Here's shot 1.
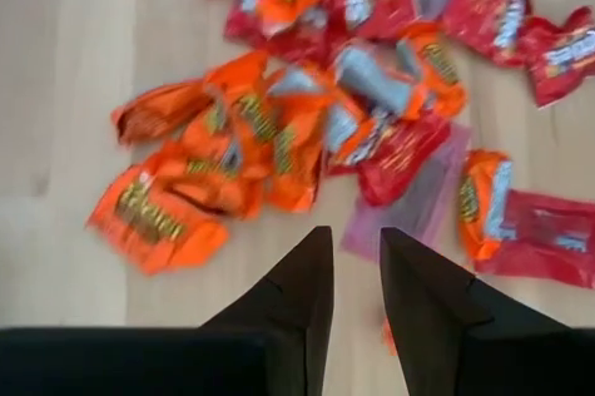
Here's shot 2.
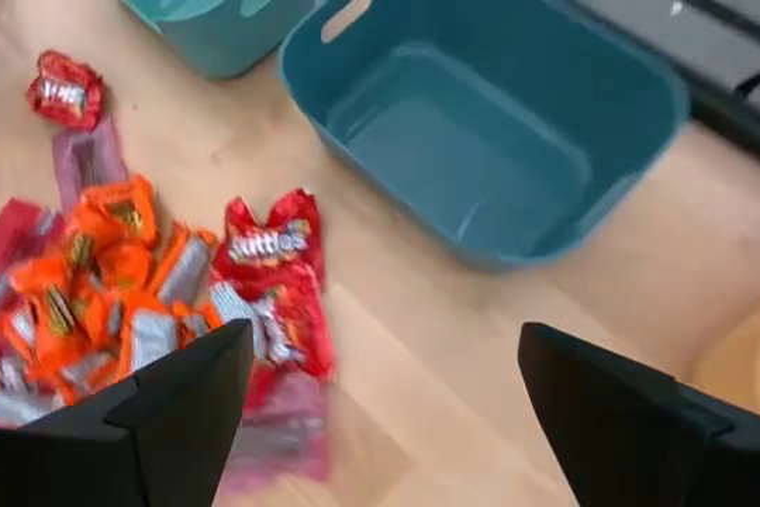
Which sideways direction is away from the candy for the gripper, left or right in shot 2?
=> Right
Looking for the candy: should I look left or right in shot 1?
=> Right
